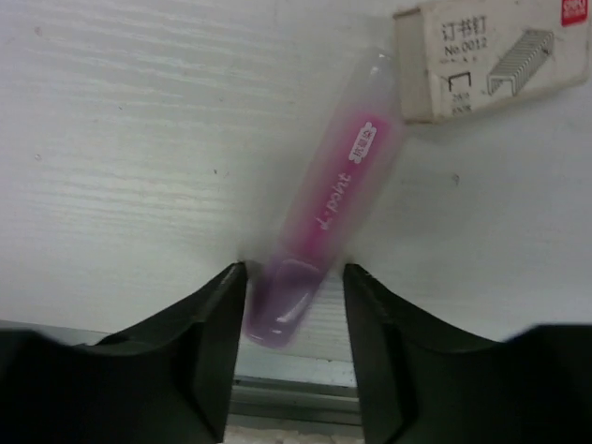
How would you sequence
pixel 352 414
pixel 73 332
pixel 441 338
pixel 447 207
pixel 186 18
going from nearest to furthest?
pixel 441 338
pixel 186 18
pixel 447 207
pixel 73 332
pixel 352 414

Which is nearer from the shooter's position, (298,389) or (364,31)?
(364,31)

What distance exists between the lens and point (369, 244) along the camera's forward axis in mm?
144

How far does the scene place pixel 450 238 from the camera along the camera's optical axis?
0.14 meters

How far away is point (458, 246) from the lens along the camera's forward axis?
145 millimetres

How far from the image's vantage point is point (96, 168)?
132mm

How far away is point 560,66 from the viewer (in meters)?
0.10

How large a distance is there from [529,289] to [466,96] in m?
0.10

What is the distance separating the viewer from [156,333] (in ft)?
0.26

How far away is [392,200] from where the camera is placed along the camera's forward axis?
0.14 metres

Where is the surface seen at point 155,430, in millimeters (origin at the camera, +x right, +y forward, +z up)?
(-24, 63, -36)

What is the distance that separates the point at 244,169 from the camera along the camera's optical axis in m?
0.13

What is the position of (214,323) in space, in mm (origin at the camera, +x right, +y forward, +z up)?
(-21, 95, -26)

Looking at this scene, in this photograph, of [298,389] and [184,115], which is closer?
[184,115]

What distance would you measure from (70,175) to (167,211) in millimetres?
37

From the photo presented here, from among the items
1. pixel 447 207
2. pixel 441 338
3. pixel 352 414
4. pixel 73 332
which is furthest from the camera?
pixel 352 414

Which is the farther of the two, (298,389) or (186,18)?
(298,389)

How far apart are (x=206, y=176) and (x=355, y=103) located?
0.06 metres

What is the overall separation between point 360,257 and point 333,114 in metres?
0.06

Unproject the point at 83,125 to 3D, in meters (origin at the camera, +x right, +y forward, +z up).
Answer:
(-0.074, 0.126, 0.033)

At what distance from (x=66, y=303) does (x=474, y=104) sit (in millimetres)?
171

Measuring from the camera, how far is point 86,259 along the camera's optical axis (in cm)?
14.8

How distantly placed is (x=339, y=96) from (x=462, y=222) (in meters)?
0.07
